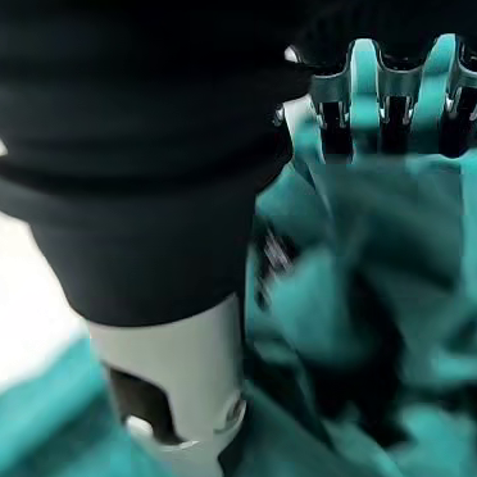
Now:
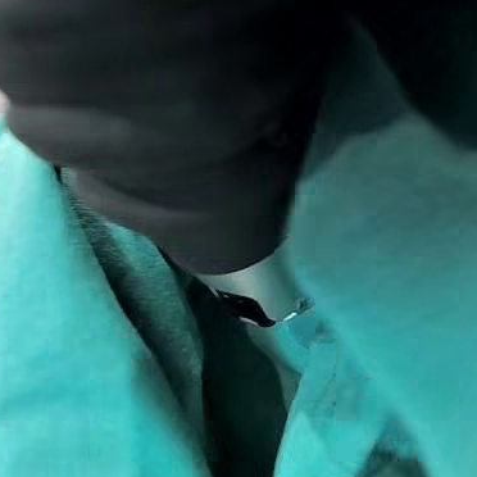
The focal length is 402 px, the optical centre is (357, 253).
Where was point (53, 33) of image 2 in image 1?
on the gripper
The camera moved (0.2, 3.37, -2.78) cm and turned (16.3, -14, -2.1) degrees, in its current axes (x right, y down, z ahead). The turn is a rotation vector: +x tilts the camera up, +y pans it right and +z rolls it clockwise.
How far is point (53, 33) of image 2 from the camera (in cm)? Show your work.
Same point in image 1: it moves with the camera, so can't triangulate
Estimated depth ≈ 5.0 cm
